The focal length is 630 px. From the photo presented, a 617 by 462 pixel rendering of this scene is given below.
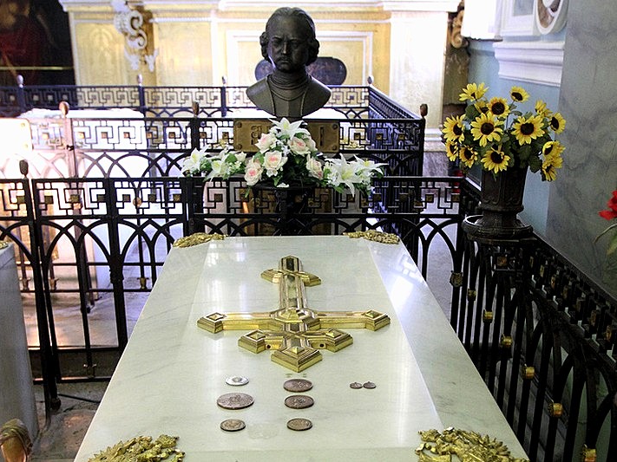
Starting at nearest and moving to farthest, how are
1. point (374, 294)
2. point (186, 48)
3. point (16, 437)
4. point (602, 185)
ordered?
point (16, 437), point (374, 294), point (602, 185), point (186, 48)

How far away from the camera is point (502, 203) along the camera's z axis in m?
2.20

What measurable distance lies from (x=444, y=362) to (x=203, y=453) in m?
0.75

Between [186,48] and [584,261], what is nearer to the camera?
[584,261]

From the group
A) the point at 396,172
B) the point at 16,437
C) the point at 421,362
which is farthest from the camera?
the point at 396,172

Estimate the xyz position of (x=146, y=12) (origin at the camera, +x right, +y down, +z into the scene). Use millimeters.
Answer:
(-2180, -2939, 8520)

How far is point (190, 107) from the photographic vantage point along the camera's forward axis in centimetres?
820

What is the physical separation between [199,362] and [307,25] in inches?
97.6

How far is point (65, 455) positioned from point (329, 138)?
90.1 inches

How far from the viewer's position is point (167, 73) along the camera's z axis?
8.52m

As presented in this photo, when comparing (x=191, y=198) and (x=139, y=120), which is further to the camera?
(x=139, y=120)

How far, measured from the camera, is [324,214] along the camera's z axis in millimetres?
3185

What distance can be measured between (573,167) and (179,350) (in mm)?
2311

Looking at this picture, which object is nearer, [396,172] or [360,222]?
[360,222]

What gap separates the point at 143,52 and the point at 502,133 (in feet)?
24.5

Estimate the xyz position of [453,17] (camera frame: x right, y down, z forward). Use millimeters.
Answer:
(1941, -2858, 8423)

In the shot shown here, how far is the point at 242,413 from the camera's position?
1535 millimetres

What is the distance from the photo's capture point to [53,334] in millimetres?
3436

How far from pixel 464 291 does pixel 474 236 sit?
84 centimetres

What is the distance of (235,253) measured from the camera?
270 cm

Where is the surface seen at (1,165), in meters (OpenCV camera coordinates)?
(-2.42, -0.51, 5.01)

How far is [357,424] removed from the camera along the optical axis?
148 centimetres

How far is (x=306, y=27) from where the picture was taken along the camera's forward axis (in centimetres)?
367
